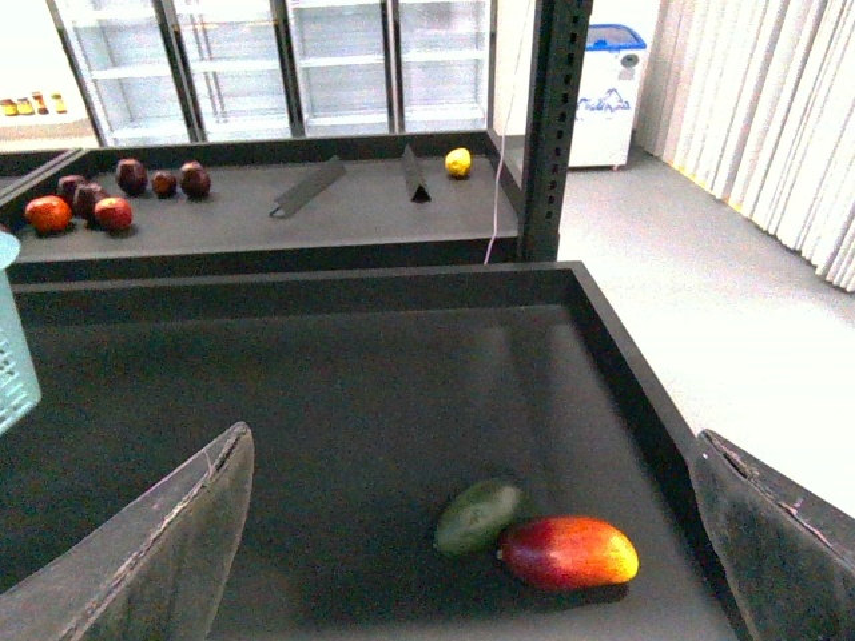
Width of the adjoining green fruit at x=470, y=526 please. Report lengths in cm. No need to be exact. 5cm
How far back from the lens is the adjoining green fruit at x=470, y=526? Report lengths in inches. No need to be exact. 19in
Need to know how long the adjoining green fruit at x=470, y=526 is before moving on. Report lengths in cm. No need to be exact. 9cm
